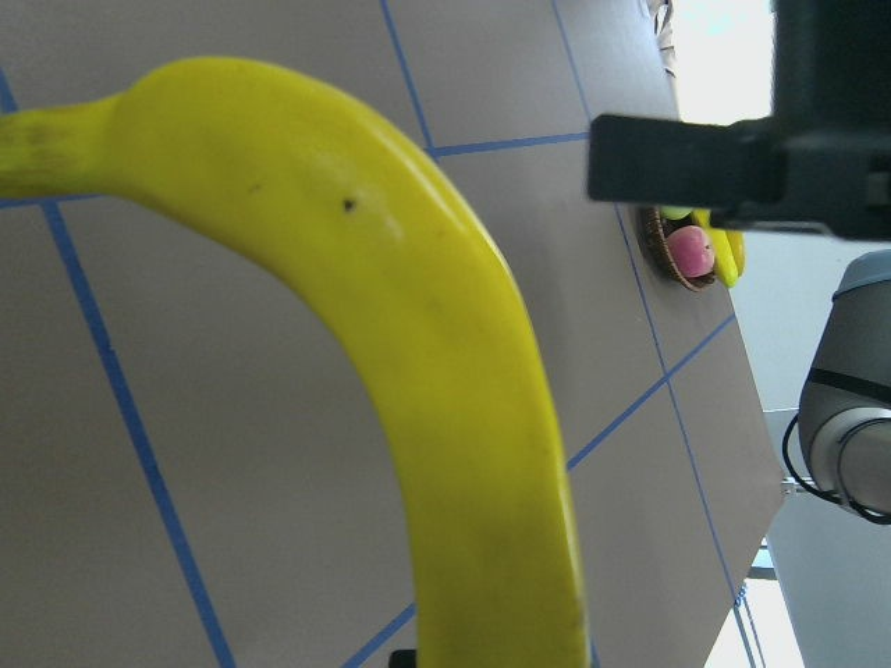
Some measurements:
Check the length of the pink fruit. -> 3.3 inches
the depth at the pink fruit? -> 41.5 inches
